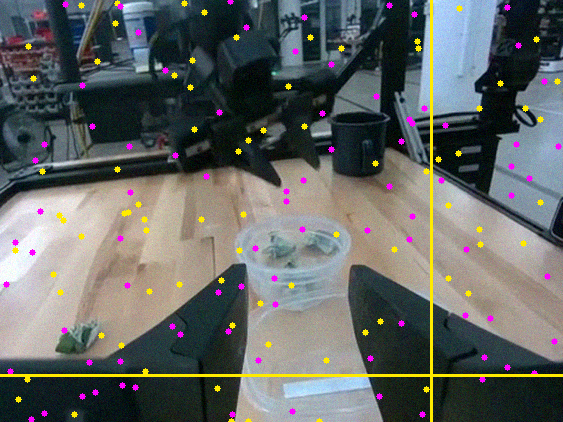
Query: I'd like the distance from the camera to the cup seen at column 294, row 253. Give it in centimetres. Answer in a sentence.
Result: Measured from the camera, the cup seen at column 294, row 253 is 41.2 centimetres away.
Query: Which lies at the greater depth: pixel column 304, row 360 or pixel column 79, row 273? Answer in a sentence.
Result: Of pixel column 304, row 360 and pixel column 79, row 273, the camera is farther from pixel column 79, row 273.
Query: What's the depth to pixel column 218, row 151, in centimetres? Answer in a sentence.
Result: Looking through the camera, pixel column 218, row 151 is about 38.3 centimetres away.
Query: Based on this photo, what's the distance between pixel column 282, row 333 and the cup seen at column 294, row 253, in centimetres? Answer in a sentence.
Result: A string stretched from pixel column 282, row 333 to the cup seen at column 294, row 253 would measure 10.6 centimetres.
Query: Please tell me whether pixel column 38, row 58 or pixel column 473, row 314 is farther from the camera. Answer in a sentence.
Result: Of pixel column 38, row 58 and pixel column 473, row 314, the one with the larger depth is pixel column 38, row 58.
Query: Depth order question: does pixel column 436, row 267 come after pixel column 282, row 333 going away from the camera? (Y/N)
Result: Y.
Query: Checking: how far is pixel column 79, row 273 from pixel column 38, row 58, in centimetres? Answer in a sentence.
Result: distance from pixel column 79, row 273 to pixel column 38, row 58 is roughly 373.2 centimetres
